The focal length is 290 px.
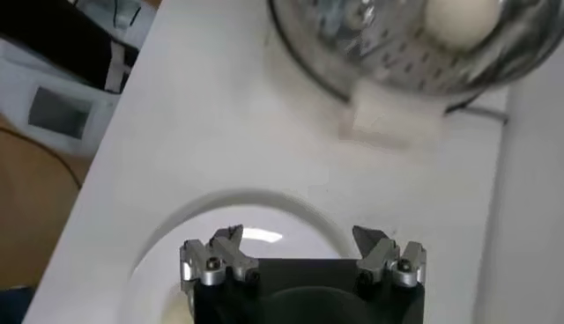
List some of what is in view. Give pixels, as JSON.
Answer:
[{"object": "steamer", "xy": [388, 61]}]

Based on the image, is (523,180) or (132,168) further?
(523,180)

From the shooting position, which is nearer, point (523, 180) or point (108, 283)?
point (108, 283)

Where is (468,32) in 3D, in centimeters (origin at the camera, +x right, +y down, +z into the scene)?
(19.3, -14.1, 30.6)

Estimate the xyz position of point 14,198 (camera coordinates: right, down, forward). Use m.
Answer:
(-0.969, 0.118, 1.038)

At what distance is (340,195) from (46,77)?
1.009 metres

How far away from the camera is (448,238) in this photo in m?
0.444

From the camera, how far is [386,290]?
0.145 m

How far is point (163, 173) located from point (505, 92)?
0.573m

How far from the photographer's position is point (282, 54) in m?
0.456

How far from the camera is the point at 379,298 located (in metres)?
0.138

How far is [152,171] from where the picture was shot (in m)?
0.404

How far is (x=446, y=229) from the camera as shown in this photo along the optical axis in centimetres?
44.6

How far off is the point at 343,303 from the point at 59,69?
102.0 cm

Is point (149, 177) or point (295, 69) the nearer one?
point (149, 177)

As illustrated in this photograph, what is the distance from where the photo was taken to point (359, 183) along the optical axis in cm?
44.0

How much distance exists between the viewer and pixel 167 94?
0.424 meters

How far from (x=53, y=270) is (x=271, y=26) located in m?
0.456
